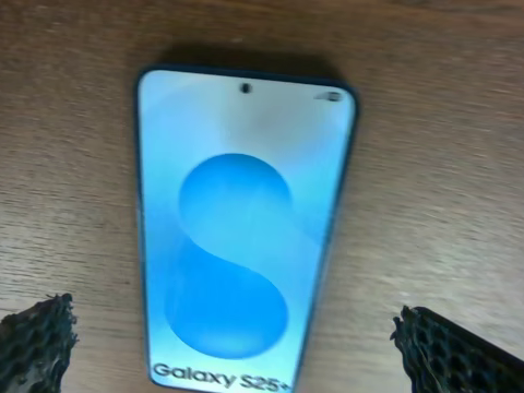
the phone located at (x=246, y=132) sideways distance from gripper = Right: 0.002m
the phone along-axis offset from the jaw tips = 0.048m
Camera frame vertical offset sign from the gripper axis for the phone = Up
